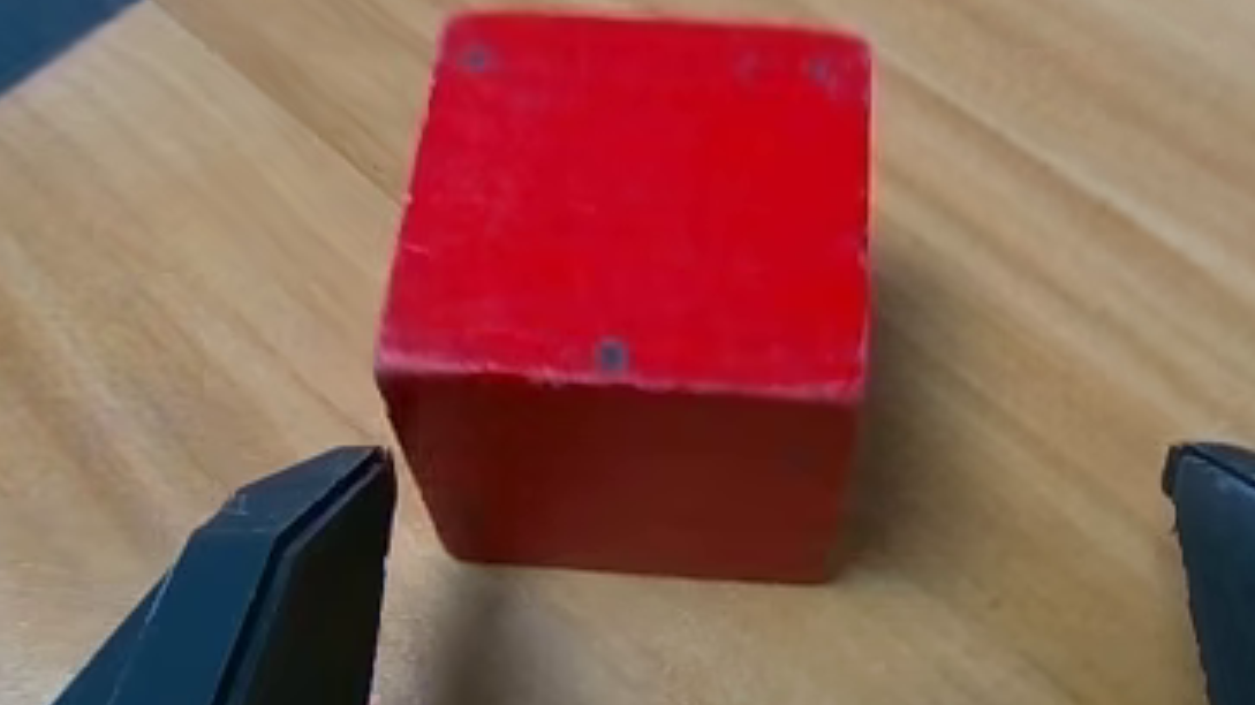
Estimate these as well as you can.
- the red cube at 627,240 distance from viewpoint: 4.4 inches
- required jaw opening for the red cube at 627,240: 1.5 inches
